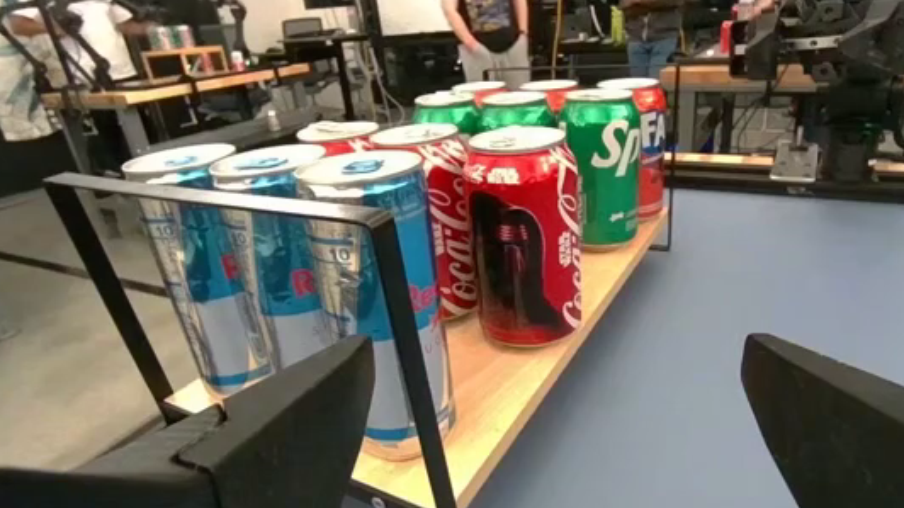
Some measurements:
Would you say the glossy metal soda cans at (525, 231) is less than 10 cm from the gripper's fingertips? nope
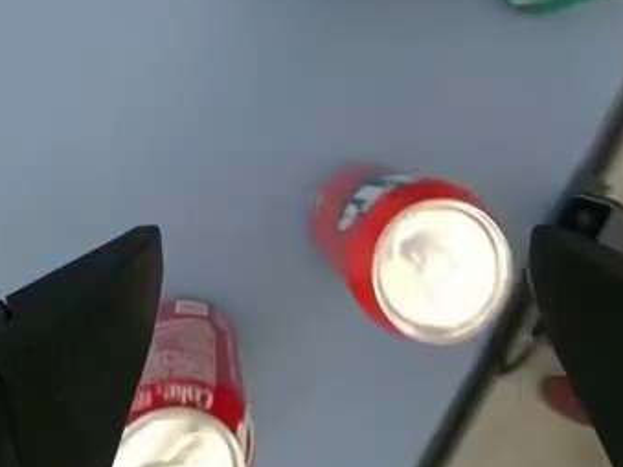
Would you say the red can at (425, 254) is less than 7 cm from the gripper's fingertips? nope
